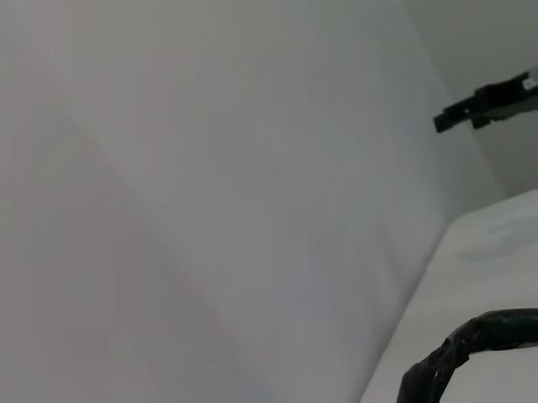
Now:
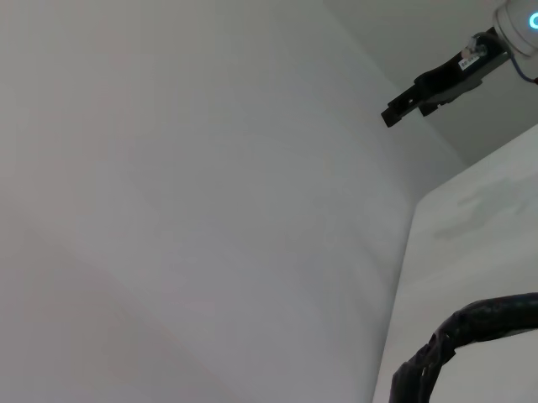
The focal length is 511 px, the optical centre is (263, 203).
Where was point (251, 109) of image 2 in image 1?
[305, 91]
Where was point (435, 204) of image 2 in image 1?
[467, 228]
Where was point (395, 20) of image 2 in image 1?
[467, 38]
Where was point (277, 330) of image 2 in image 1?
[284, 306]
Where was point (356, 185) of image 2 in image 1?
[392, 190]
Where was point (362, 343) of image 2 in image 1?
[363, 342]
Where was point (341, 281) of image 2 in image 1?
[356, 277]
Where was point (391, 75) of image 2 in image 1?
[450, 92]
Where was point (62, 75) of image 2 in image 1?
[135, 15]
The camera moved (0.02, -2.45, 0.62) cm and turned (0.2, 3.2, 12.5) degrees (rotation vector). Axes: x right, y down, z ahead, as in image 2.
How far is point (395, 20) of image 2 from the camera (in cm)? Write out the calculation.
Same point in image 1: (467, 38)
Lens distortion: small
With the camera's turn undone = (467, 38) rotated by (-0.2, -3.2, -12.5) degrees = (395, 7)
Parallax in y = 7 - 20 = -13 px
Pixels from centre = 7 - 203 = -196 px
Depth = (focal length · move down - pixels from centre · move ahead) / parallax = (511 · (-2.45) - (-196) · 0.62) / (-13) = (-1251.95 - (-121.52)) / (-13) = -1130.43 / (-13) = 87.0 cm
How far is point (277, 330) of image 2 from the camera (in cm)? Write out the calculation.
Same point in image 1: (284, 306)
Lens distortion: small
With the camera's turn undone = (284, 306) rotated by (-0.2, -3.2, -12.5) degrees = (278, 304)
Parallax in y = 304 - 330 = -26 px
Pixels from centre = 304 - 203 = 101 px
Depth = (focal length · move down - pixels from centre · move ahead) / parallax = (511 · (-2.45) - 101 · 0.62) / (-26) = (-1251.95 - 62.62) / (-26) = -1314.57 / (-26) = 50.6 cm
